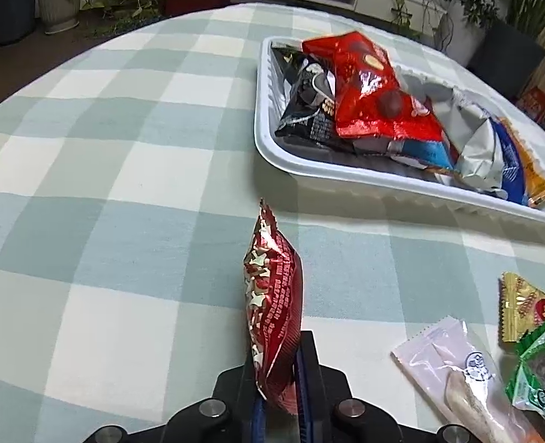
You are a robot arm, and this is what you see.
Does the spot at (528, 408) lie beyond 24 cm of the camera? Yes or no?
no
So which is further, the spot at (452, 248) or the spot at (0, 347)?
the spot at (452, 248)
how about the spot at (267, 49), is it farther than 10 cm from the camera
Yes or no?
yes
